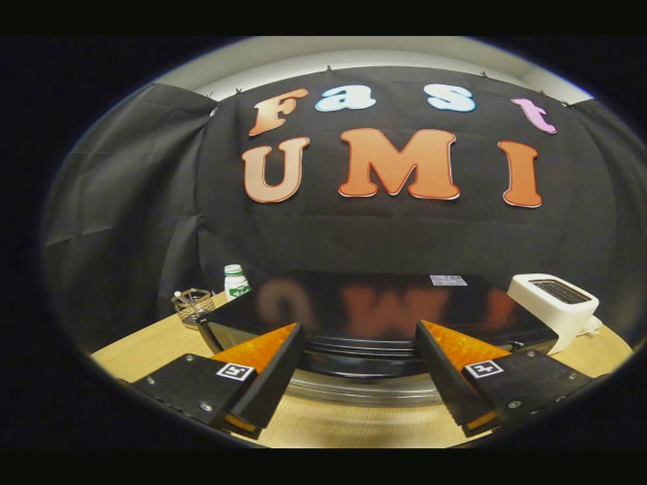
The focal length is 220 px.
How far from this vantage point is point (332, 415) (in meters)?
0.18

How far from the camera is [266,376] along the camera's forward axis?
0.281 feet

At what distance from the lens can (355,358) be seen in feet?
0.51

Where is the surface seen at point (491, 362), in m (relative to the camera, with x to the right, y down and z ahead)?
(0.074, 0.063, 0.064)

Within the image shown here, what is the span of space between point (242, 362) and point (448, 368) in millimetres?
107

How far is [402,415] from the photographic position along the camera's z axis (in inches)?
6.29

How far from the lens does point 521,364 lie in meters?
0.05

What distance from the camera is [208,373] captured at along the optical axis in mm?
74

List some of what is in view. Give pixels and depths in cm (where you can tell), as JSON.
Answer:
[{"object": "silver handle bar", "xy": [360, 391]}, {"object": "green label", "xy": [234, 280], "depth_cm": 48.3}, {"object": "wooden table", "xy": [139, 353]}, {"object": "toaster oven", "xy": [367, 304]}, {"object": "white pop-up toaster", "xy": [556, 306]}, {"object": "small wire basket", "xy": [192, 306]}]

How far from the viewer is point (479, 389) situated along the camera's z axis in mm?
50

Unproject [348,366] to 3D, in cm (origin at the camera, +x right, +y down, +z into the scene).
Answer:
(1.5, 11.3, 15.0)

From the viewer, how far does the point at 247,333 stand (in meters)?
0.19
